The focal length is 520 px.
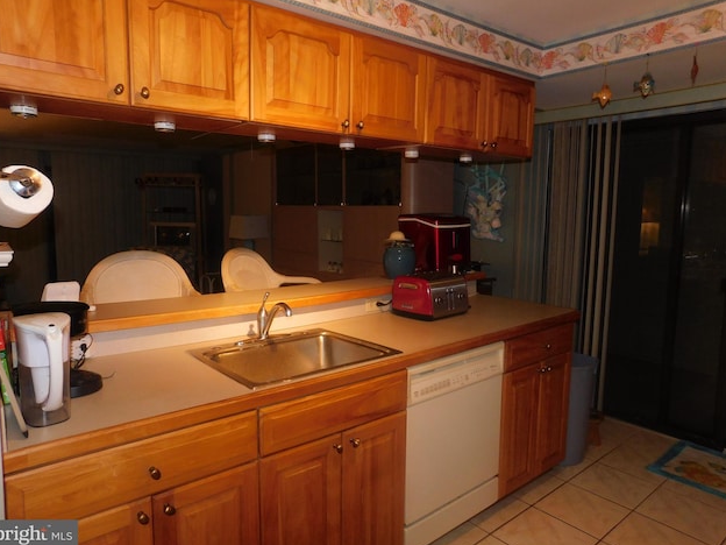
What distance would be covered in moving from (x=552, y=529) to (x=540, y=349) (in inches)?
32.0

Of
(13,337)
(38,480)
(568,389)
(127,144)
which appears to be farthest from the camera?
(127,144)

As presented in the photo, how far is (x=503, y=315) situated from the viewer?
2.68 meters

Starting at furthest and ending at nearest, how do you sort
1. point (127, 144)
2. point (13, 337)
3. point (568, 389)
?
point (127, 144) → point (568, 389) → point (13, 337)

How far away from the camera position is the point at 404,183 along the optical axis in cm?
371

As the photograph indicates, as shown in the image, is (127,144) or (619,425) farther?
(127,144)

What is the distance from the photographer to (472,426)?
2256 millimetres

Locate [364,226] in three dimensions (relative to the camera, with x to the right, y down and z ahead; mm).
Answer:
(14, -372, 4170)

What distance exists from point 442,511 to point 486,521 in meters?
0.38

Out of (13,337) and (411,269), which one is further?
(411,269)

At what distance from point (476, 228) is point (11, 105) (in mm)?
3256

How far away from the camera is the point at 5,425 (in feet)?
4.08

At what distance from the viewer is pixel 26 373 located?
49.3 inches

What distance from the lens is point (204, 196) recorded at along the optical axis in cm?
702

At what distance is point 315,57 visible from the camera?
79.7 inches

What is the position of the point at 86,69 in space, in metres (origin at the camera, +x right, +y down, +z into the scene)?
(-0.82, -0.61, 1.53)

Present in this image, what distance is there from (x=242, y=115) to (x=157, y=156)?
5848 millimetres

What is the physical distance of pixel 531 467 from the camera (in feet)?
8.58

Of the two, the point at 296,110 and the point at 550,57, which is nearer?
the point at 296,110

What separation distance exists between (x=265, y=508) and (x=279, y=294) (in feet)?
3.46

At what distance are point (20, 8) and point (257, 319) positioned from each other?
4.14 feet

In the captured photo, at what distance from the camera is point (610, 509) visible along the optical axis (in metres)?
2.55

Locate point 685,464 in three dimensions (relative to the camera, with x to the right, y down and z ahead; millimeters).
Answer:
(1870, 1108, 3010)
